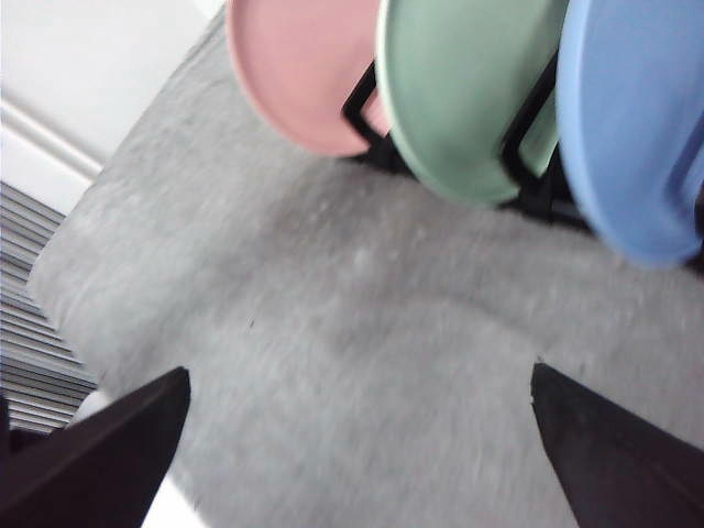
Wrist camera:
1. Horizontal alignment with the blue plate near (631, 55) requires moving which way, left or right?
Looks like right.
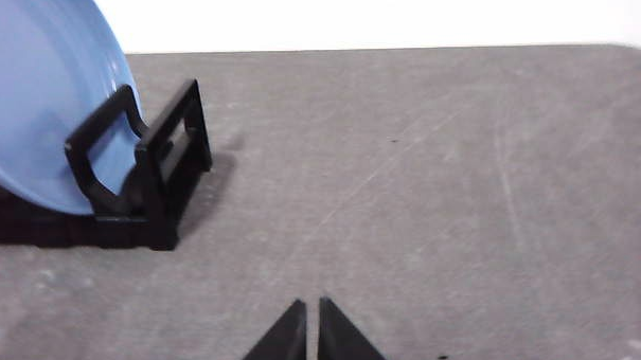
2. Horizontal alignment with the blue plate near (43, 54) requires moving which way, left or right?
Looks like left.
